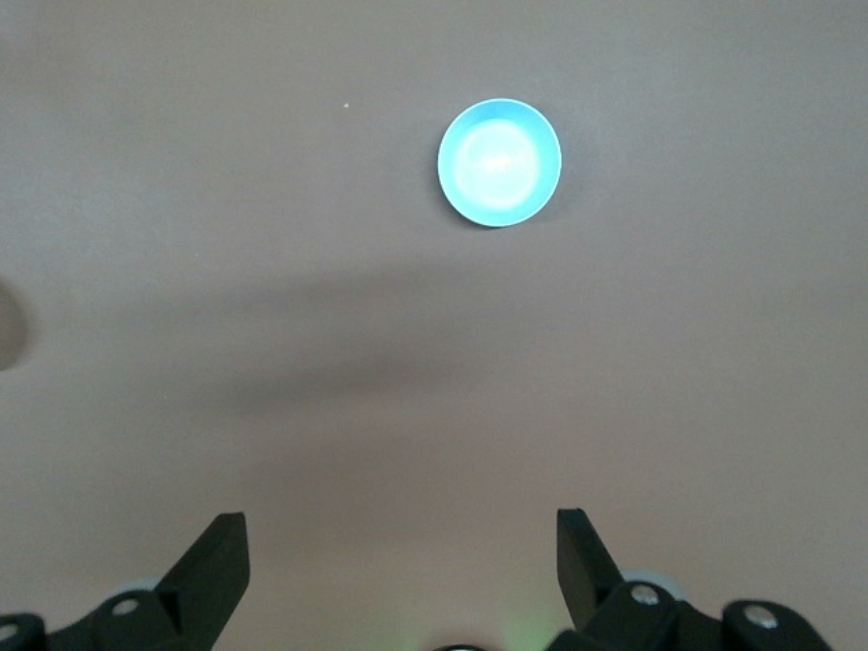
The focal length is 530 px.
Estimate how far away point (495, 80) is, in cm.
52.6
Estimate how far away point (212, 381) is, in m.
0.615
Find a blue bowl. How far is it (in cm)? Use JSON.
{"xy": [499, 160], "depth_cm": 53.8}
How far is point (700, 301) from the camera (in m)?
0.570
